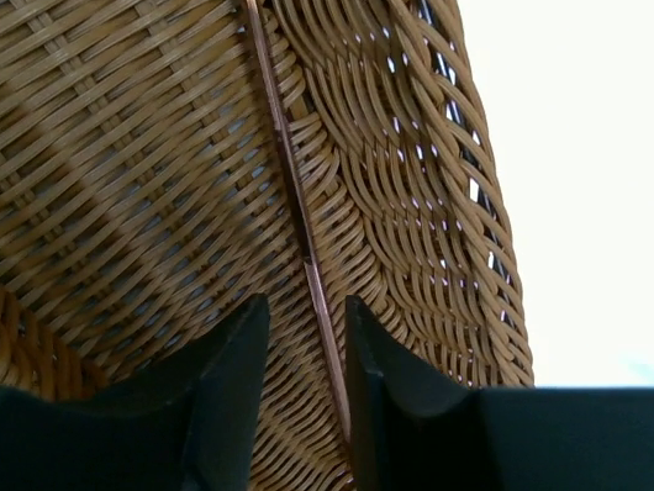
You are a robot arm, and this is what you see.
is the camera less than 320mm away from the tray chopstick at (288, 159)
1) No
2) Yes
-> 2
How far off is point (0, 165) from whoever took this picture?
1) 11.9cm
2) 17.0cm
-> 1
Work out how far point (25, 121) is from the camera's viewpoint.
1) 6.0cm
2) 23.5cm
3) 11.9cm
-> 3
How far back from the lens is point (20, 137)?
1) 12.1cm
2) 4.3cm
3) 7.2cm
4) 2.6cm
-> 1
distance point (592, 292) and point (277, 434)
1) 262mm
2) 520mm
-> 1
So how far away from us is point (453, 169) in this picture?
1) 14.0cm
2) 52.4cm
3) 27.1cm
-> 1
